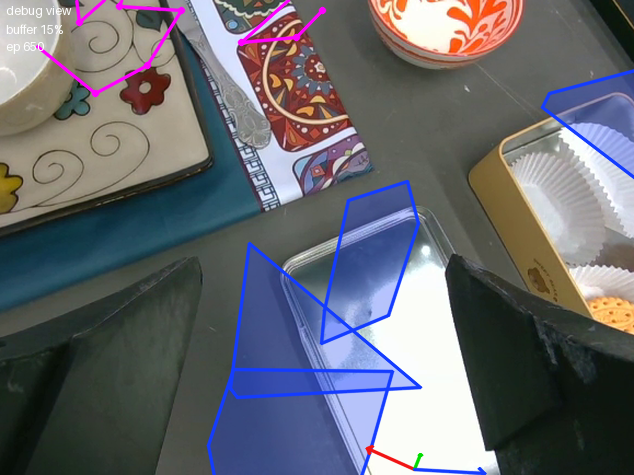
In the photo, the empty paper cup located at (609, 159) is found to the right of the gripper.
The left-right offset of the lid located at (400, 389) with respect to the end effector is 53 mm to the right.
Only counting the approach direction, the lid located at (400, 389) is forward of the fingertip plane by 10 mm.
